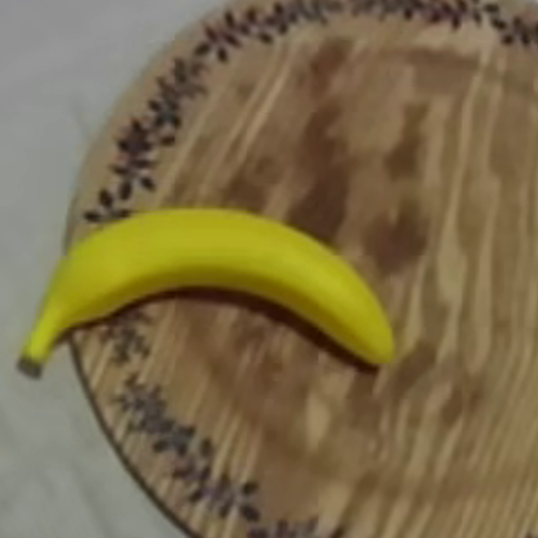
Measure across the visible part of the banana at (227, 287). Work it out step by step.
Actual size ≈ 12.2 cm
Endpoints: (48, 292), (366, 284)
Apparent size = √((366 − 48)² + (292 − 284)²) = 318 px
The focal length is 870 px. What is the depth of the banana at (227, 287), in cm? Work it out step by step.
Distance = focal length × actual size ÷ apparent size = 870 × 12.2 ÷ 318 = 33.4 cm
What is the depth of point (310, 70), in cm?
35.4
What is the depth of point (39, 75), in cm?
36.0
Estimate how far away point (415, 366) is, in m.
0.34
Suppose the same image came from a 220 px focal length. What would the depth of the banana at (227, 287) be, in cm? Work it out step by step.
Distance = focal length × actual size ÷ apparent size = 220 × 12.2 ÷ 318 = 8.4 cm
